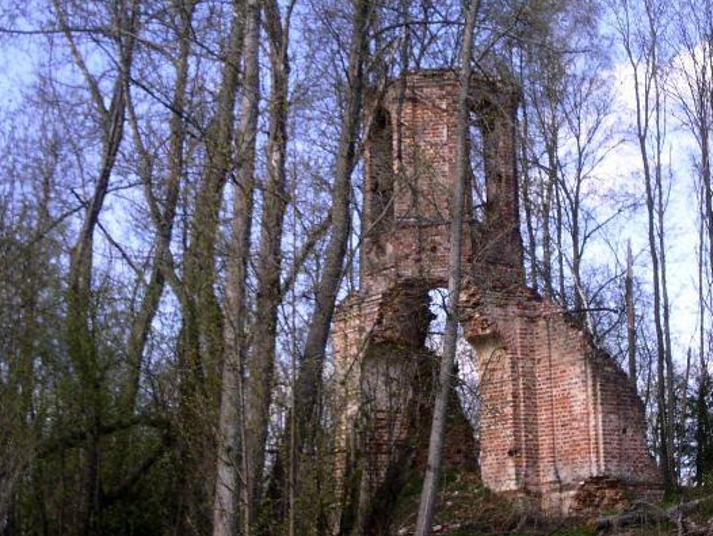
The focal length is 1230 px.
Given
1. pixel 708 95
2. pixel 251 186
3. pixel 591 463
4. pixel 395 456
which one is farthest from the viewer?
pixel 708 95

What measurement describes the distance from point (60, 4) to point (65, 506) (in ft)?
22.1

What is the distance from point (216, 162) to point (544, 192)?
14348 mm

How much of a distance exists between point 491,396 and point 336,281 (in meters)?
6.07

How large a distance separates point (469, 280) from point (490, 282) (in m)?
0.36

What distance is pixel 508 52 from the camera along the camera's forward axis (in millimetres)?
19651

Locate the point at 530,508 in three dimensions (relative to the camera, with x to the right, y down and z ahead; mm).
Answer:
(2362, 3253, 16601)

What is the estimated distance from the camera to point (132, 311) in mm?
14186

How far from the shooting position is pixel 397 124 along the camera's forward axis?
15714 millimetres

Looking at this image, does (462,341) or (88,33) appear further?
(462,341)

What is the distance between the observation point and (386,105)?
57.0 ft

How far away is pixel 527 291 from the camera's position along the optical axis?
17.8 meters

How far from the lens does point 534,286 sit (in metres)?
18.3

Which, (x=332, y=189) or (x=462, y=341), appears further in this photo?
(x=462, y=341)

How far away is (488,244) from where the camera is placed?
45.0 feet

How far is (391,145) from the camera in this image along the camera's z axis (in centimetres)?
1756

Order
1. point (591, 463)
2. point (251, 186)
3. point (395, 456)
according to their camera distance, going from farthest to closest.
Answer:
point (591, 463)
point (395, 456)
point (251, 186)

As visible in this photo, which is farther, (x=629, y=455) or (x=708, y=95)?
(x=708, y=95)

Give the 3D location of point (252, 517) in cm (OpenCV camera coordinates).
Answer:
(-80, 194, 964)

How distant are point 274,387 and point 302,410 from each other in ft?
1.91

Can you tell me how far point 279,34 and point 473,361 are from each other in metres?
8.63

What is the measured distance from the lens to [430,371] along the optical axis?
14.0 m

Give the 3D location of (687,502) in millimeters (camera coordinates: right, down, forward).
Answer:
(4118, 2916, 15115)
